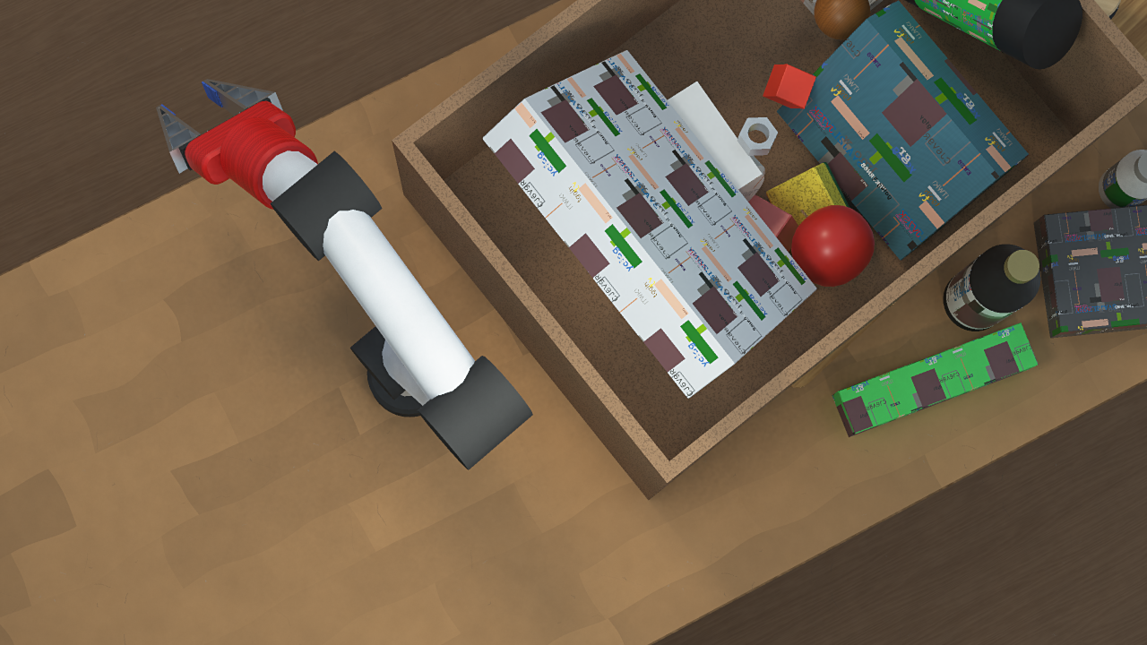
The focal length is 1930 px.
Input: What is the distance between the camera and the bottle located at (992,288)? Round it. Tell me briefly.
Output: 184 centimeters, roughly.
Input: The box located at (651,218) and the spot at pixel (201,288): which one is nearer to the camera? Tell me briefly.
Output: The box located at (651,218) is closer.
Input: Tell me the distance from the camera to the block located at (789,86). Round it. Tell me briefly.
Output: 191 centimeters or so.
Input: Can you tell how far the spot at pixel (1017,43) is from the camera? Round it. Tell me briefly.
Output: 178 centimeters.
Input: In three-dimensional space, how far apart are the bottle located at (992,288) and the box located at (651,218)? Round it. Tell me briefly.
Output: My estimate is 37 centimeters.
Input: need distance the block located at (789,86) to the spot at pixel (822,88)
Round it. Tell me briefly.
Output: I'd say 3 centimeters.
Input: What is the distance between the nut located at (760,125) and the spot at pixel (1017,43), measured point to point? Round it. Tell me briefly.
Output: 25 centimeters
